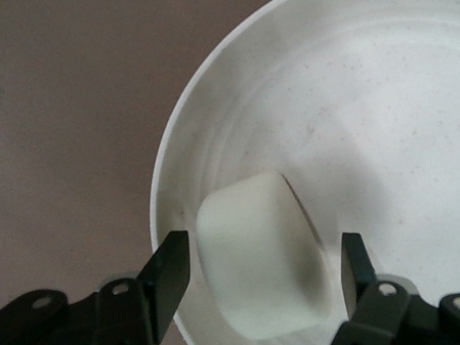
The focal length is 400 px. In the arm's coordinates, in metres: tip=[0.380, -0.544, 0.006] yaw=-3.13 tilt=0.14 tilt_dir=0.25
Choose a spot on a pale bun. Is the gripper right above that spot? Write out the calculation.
Pale bun: pixel (256, 251)
Spot straight below the gripper: (264, 266)
Gap right in the image ≈ 0.003 m
Gap up in the image ≈ 0.018 m
Image right, in the arm's axes = (cos(yaw), sin(yaw)) = (cos(-3.13), sin(-3.13)) = (-1.000, -0.012)
Image up, in the arm's axes = (-sin(yaw), cos(yaw)) = (0.012, -1.000)
Move = gap right × image right + gap up × image up = 0.003 × (-1.000, -0.012) + 0.018 × (0.012, -1.000) = (-0.003, -0.018) m
Target = tip + move = (0.380, -0.544) + (-0.003, -0.018) = (0.377, -0.562) m
Distance to move = √((-0.003)² + (-0.018)²) = 0.018 m
Lined up (within 0.02 m)? 0.018 < 0.02, so yes
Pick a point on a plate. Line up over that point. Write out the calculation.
Plate: pixel (449, 121)
Spot straight below the gripper: (264, 266)
Gap right in the image ≈ 0.074 m
Gap up in the image ≈ 0.059 m
Image right, in the arm's axes = (cos(yaw), sin(yaw)) = (cos(-3.13), sin(-3.13)) = (-1.000, -0.012)
Image up, in the arm's axes = (-sin(yaw), cos(yaw)) = (0.012, -1.000)
Move = gap right × image right + gap up × image up = 0.074 × (-1.000, -0.012) + 0.059 × (0.012, -1.000) = (-0.073, -0.060) m
Target = tip + move = (0.380, -0.544) + (-0.073, -0.060) = (0.307, -0.604) m
Distance to move = √((-0.073)² + (-0.060)²) = 0.094 m
Lined up before moving (within 0.02 m)? 0.094 ≥ 0.02, so no
